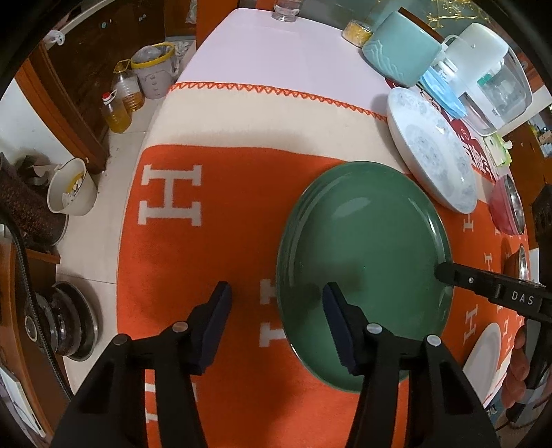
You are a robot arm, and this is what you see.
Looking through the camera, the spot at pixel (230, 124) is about 0.147m away.
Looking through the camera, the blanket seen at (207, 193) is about 0.132m away.
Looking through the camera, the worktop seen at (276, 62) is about 0.182m away.
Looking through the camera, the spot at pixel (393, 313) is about 0.141m away.
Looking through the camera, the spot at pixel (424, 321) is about 0.143m away.
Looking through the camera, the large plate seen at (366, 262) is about 0.144m away.
